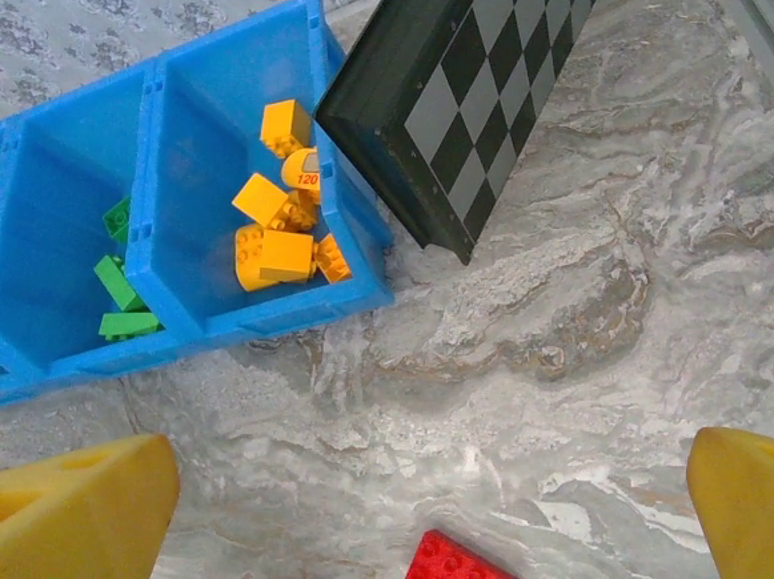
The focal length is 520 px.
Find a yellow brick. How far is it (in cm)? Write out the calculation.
Pixel: (288, 252)
Opposite edges: (261, 254), (312, 259)
Apparent span = sqrt((312 - 261)^2 + (259 - 254)^2) = 51 px
Real span ≈ 4.0 cm
Depth = focal length * real span / apparent span = 520 * 4.0 / 51 = 40.8 cm
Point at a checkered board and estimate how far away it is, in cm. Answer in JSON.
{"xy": [436, 147], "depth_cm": 30.1}
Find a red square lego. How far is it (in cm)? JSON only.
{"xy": [440, 558], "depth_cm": 31.8}
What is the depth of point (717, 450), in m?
0.085
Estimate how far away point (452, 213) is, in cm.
34.9
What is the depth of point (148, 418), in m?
0.442
